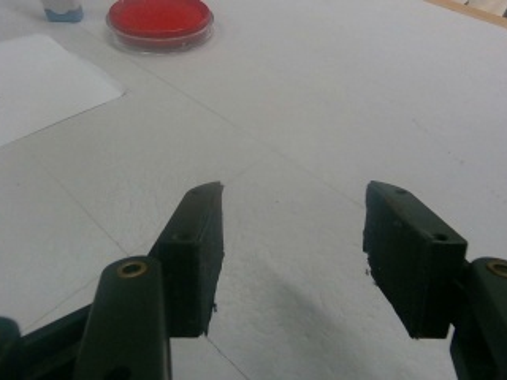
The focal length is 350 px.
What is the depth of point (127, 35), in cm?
24.0
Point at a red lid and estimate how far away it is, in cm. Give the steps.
Pixel: (156, 19)
Endpoints: (110, 19), (209, 19)
Apparent span = 209 - 110 = 99 px
True span: about 7.2 cm
Depth = focal length * true span / apparent span = 350 * 7.2 / 99 = 25.5 cm
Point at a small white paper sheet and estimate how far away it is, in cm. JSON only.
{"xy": [11, 86], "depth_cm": 20.9}
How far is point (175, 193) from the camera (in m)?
0.163
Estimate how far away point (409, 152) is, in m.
0.196
